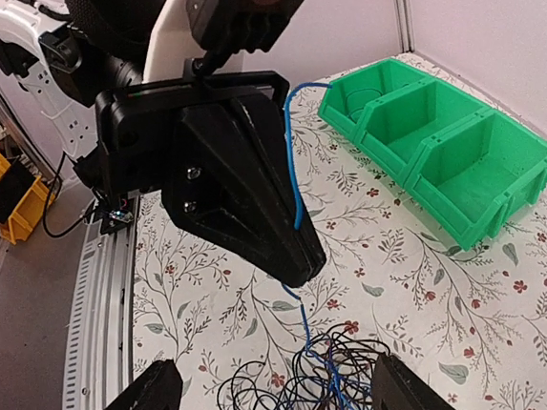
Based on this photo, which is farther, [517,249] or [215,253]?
[215,253]

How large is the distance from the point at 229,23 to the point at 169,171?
71mm

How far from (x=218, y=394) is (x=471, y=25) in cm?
75.0

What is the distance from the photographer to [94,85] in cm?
20.6

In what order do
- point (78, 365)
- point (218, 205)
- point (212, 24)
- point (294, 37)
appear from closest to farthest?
point (212, 24) < point (218, 205) < point (78, 365) < point (294, 37)

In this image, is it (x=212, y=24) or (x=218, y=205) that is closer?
(x=212, y=24)

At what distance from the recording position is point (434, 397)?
0.064 m

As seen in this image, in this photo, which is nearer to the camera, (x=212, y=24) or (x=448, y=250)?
(x=212, y=24)

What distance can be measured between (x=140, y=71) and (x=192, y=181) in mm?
87

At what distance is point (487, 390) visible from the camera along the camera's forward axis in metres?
0.229

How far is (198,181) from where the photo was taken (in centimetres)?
13.7

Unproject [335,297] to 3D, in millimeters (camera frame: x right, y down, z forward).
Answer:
(70, 104, 355)

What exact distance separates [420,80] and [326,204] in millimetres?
259

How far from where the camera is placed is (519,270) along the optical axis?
11.65 inches

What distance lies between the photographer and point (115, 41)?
153 millimetres

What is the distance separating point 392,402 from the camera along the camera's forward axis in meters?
0.078

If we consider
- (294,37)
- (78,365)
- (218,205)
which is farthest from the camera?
(294,37)

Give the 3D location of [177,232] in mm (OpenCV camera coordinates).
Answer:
(-155, 44, 508)

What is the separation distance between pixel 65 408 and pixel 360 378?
15.54 inches

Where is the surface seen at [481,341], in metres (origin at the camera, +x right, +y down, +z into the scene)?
(0.212, 0.138, 0.264)

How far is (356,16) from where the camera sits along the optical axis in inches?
27.38

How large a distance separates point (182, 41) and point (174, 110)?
0.032 m

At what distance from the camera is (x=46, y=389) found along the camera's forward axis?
35.2cm
